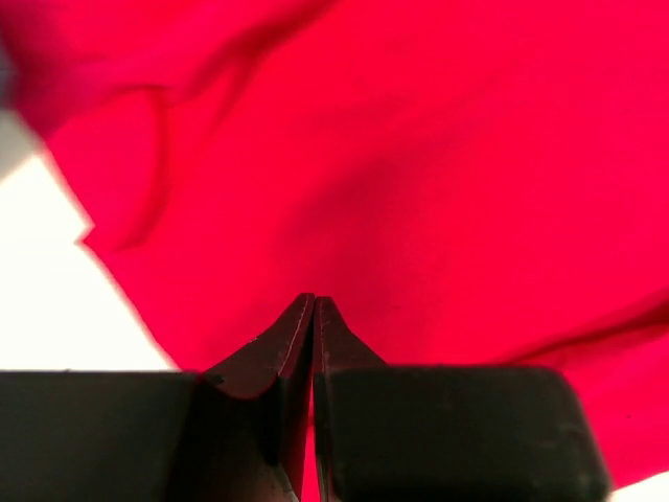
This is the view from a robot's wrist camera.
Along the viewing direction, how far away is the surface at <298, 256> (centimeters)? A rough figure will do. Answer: Roughly 18 cm
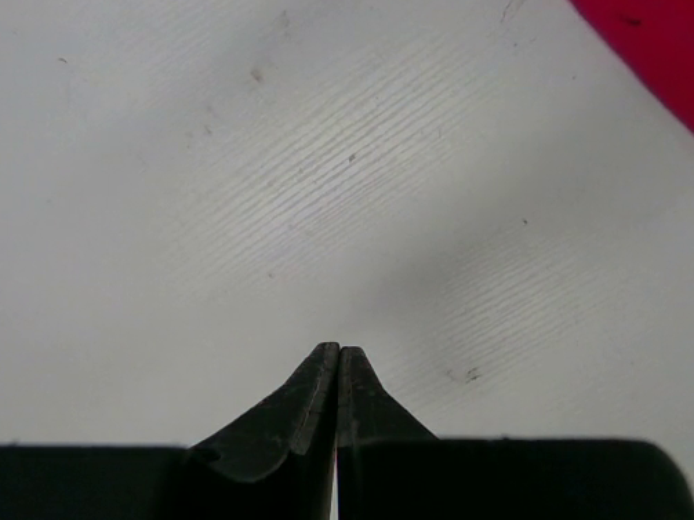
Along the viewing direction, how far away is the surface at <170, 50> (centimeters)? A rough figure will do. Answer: Roughly 28 cm
